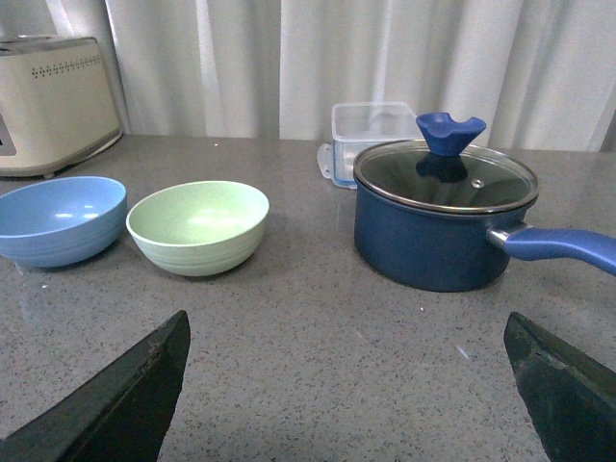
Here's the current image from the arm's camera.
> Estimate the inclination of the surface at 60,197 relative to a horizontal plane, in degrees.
around 64°
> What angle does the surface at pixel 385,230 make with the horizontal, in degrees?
around 85°
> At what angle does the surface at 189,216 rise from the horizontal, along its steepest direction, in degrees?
around 59°
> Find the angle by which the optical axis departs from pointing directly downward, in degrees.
around 60°
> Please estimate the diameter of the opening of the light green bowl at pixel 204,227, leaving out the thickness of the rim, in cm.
around 12.8 cm
